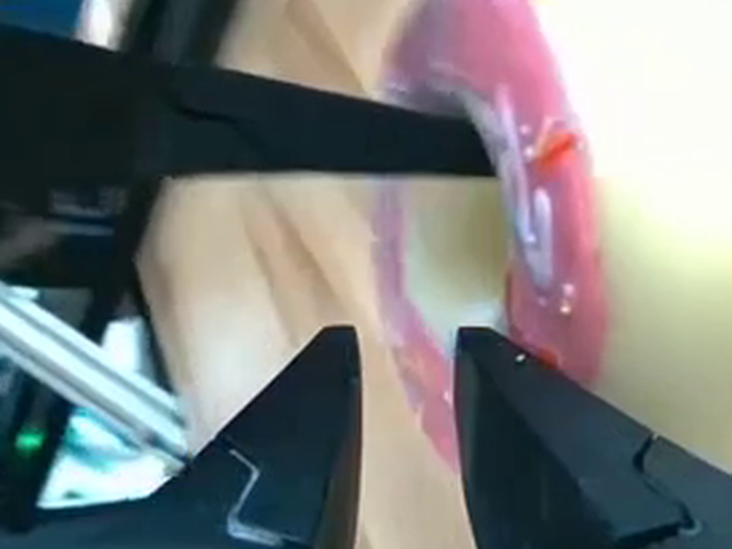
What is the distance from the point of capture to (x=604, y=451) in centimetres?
7.4

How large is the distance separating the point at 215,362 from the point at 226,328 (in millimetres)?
19

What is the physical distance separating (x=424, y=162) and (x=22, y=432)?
1.724 feet

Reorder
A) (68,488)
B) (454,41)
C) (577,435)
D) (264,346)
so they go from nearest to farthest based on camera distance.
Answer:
(577,435) → (454,41) → (264,346) → (68,488)

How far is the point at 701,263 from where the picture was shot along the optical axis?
3.43 inches

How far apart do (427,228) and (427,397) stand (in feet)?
0.079

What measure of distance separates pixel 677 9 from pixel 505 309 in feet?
0.125

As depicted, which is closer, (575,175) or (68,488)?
(575,175)

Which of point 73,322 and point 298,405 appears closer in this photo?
point 298,405

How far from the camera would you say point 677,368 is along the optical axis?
9.0 centimetres

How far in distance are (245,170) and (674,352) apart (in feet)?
0.174

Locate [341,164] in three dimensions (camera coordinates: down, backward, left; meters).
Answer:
(-0.014, -0.109, 0.003)

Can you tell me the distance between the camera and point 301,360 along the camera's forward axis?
95 mm

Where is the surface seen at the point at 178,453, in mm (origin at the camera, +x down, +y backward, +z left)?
(79, -390, 84)

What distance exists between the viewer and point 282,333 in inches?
12.53

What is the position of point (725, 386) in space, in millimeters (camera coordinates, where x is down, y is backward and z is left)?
(11, -91, -37)

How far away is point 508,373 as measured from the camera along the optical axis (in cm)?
9.1

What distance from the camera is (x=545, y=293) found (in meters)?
0.094

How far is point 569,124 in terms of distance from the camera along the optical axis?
0.295ft

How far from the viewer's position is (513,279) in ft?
0.329

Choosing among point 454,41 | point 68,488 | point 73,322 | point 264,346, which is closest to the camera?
point 454,41

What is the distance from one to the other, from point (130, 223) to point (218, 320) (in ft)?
0.318

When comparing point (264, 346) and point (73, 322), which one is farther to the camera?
point (73, 322)
